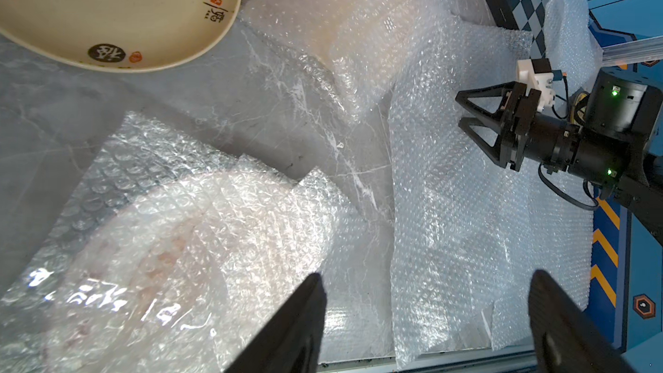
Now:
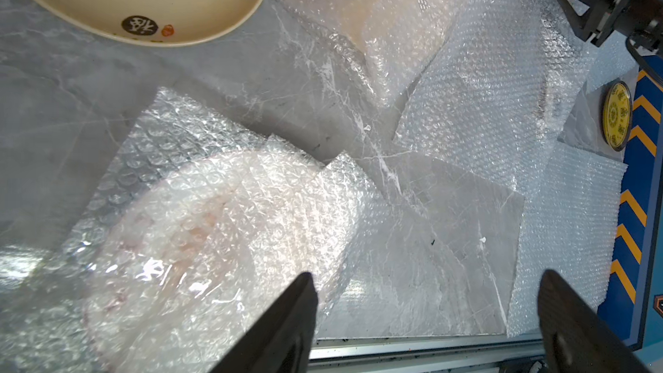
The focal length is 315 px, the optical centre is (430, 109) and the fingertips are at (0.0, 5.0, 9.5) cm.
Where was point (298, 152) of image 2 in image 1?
[270, 171]
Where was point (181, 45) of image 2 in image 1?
[149, 70]
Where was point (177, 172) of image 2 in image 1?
[145, 196]
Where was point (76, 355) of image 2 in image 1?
out of view
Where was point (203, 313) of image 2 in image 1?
[173, 341]
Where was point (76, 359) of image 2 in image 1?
out of view
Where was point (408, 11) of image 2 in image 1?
[374, 31]
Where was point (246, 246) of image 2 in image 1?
[218, 268]
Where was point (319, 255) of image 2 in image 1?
[294, 274]
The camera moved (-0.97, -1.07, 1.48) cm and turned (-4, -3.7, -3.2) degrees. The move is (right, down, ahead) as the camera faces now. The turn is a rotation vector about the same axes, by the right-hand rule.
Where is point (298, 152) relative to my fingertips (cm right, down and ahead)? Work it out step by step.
Match in image 1: (270, 171)
Lens distortion: small, but non-square pixels can throw off triangulation
Estimated depth ≈ 25.9 cm
Right of the camera ≈ -10.8 cm
Down from the camera ≈ 3.3 cm
From the fingertips = (right, down, depth) − fingertips = (-10.8, 3.3, 25.9) − (0.0, 5.0, 9.5) = (-10.8, -1.7, 16.4) cm
Between the fingers? no
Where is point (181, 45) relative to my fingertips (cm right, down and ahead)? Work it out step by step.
Match in image 1: (149, 70)
Lens distortion: small
With the camera's turn undone = (149, 70) rotated by (4, 3.7, 3.2) degrees = (183, 36)
Disparity in y = 36 − 45 = -9 px, too small to triangulate
Estimated depth ≈ 21.7 cm
Right of the camera ≈ -17.1 cm
Down from the camera ≈ -4.2 cm
From the fingertips = (right, down, depth) − fingertips = (-17.1, -4.2, 21.7) − (0.0, 5.0, 9.5) = (-17.1, -9.2, 12.2) cm
Between the fingers? no
